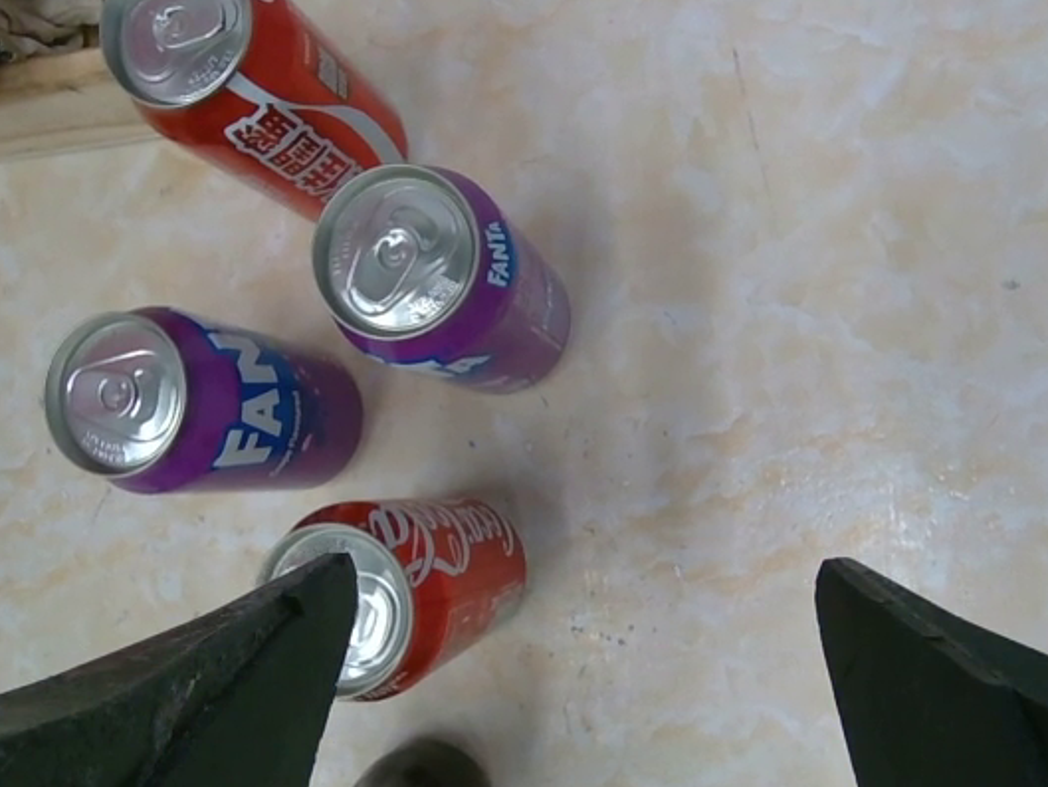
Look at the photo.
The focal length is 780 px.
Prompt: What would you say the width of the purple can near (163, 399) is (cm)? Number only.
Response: 5.7

